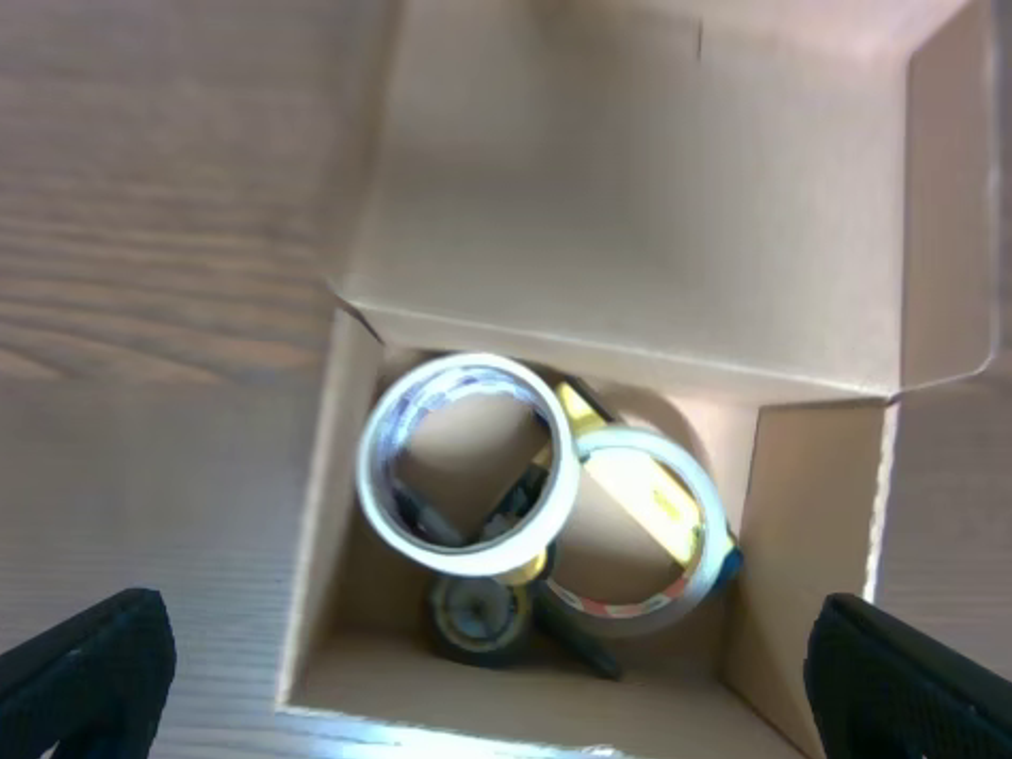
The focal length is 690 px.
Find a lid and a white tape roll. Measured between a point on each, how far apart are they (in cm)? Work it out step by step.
Lid: pixel (676, 190), depth ≈ 24.0 cm
White tape roll: pixel (459, 376), depth ≈ 30.6 cm
Gap across the image ≈ 10.1 cm
Depth gap = 30.6 - 24.0 = 6.6 cm
Distance = √(gap across the image² + depth gap²) = √(10.1² + 6.6²) = 12.1 cm
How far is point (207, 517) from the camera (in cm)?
31.7
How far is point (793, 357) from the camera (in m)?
0.23
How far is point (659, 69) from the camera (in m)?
0.25
